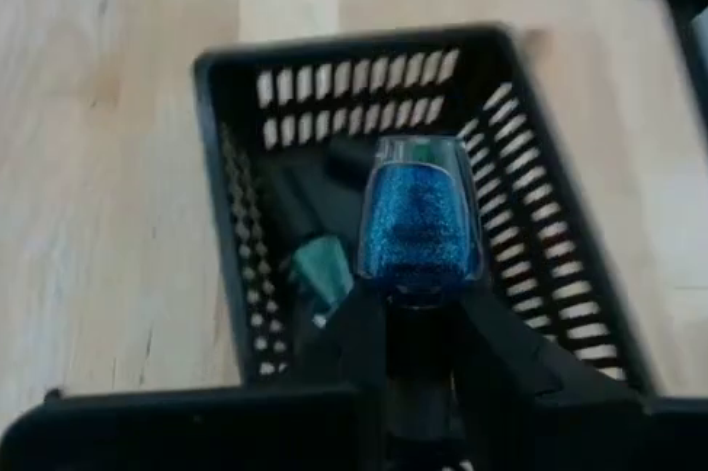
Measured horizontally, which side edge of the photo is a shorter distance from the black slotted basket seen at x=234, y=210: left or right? Left
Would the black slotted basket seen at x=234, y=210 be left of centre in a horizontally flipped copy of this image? No
